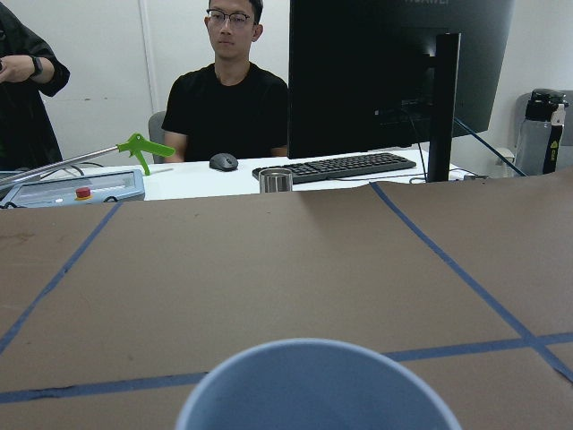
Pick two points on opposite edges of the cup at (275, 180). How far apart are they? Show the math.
Physical span ≈ 5.6 cm
Edge pixels: (259, 180), (292, 180)
Span in the image = 292 − 259 = 33 px
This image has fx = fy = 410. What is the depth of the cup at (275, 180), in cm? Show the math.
Distance = focal length × physical span / span in the image = 410 × 5.6 / 33 = 69.6 cm
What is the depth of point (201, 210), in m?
0.595
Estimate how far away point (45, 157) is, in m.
1.579
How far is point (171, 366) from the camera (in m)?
0.292
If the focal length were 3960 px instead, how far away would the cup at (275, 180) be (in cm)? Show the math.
Distance = focal length × physical span / span in the image = 3960 × 5.6 / 33 = 672.0 cm
